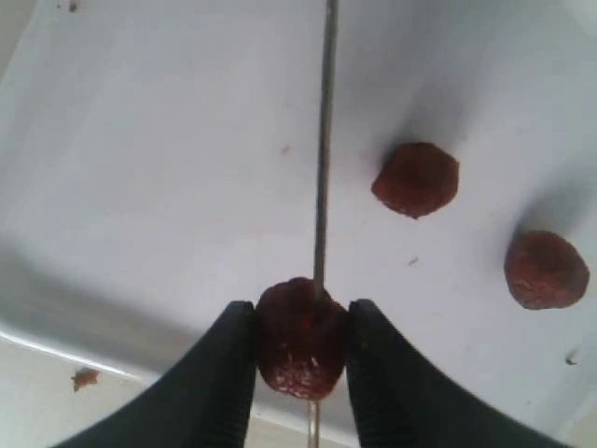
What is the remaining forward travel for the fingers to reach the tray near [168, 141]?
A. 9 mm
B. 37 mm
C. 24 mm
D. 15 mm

B.

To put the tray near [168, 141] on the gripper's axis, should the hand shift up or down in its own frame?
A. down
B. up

B.

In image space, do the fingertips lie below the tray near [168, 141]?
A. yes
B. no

A.

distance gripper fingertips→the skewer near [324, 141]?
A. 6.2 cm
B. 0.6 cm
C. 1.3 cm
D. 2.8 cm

A.

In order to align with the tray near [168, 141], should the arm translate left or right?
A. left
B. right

A.

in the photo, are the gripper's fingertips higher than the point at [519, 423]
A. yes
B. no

A.

